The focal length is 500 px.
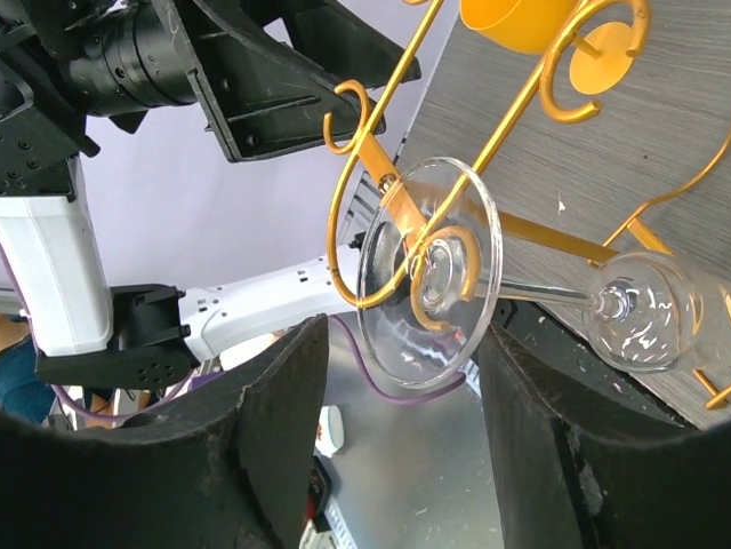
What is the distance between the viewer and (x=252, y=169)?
76.4 centimetres

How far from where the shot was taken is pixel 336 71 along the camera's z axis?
312 mm

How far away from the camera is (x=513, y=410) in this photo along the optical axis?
93mm

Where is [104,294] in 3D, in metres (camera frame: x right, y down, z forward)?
(-0.222, 0.017, 0.441)

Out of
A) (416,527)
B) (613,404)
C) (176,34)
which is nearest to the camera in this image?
(613,404)

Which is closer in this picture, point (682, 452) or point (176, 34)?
point (682, 452)

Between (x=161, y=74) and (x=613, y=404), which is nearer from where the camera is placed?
(x=613, y=404)

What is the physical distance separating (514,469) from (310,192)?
764 mm

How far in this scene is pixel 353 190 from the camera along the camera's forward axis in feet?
2.84

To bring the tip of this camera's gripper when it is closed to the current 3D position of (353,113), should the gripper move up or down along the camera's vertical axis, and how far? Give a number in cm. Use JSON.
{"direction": "up", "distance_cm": 9.8}

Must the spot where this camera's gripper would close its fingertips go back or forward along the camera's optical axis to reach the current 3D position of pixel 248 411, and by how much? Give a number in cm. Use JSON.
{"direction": "back", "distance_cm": 6.8}

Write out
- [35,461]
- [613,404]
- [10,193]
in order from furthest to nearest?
[10,193] → [613,404] → [35,461]

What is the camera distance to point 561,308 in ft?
1.62

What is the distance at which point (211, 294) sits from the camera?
0.54 m

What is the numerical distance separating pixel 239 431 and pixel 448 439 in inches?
22.54

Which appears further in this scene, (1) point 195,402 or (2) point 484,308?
(2) point 484,308

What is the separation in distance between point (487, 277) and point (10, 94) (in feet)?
1.03

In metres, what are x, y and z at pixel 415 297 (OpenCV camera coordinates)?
(0.017, 0.008, 0.163)

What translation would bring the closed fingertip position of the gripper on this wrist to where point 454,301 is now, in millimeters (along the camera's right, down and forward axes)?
(17, -9, 0)

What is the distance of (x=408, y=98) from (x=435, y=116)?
10.1 cm

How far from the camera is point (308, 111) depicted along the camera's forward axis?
25.6 centimetres

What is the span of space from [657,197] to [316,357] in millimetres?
378

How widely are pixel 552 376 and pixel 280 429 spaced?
0.178 feet

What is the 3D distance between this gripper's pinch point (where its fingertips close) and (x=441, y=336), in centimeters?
1.3

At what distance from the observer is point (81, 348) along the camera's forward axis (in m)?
0.46

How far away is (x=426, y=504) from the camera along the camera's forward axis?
0.62 metres

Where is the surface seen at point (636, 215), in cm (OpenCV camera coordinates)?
(22.9, -5.0, 39.7)
